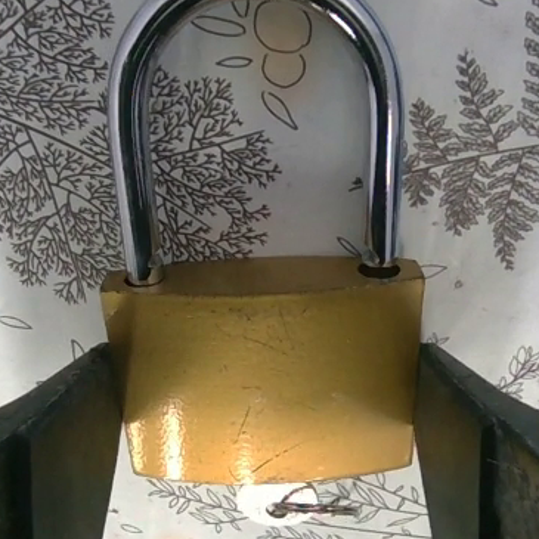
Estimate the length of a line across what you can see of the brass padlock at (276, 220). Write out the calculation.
Real size ≈ 5.6 cm
Edges: (121, 220), (397, 220)
Apparent size = 397 − 121 = 276 px
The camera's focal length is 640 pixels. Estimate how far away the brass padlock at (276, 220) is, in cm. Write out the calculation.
Distance from the camera = focal length × real size ÷ apparent size = 640 × 5.6 ÷ 276 = 13.0 cm
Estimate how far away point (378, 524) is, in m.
0.179
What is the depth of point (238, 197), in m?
0.135
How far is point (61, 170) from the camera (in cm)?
13.2
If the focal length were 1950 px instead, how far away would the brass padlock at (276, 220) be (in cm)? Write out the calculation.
Distance from the camera = focal length × real size ÷ apparent size = 1950 × 5.6 ÷ 276 = 39.6 cm
